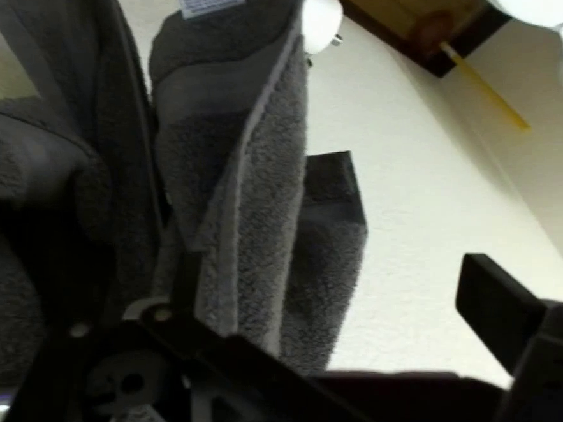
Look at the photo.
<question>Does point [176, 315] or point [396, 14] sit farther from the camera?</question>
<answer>point [396, 14]</answer>
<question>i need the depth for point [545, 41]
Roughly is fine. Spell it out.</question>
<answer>one hundred twenty-nine centimetres</answer>
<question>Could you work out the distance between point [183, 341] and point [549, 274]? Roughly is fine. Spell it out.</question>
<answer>one hundred twenty-four centimetres</answer>
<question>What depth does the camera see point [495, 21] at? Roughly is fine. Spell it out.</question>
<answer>one hundred thirty-eight centimetres</answer>
